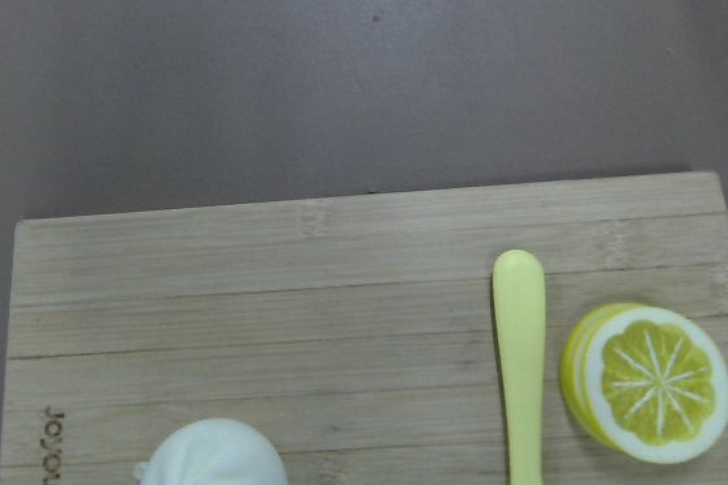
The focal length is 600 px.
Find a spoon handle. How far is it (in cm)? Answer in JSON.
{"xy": [516, 269], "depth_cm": 26.3}
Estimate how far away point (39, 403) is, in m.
0.268
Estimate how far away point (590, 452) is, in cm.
24.8
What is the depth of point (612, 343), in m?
0.245
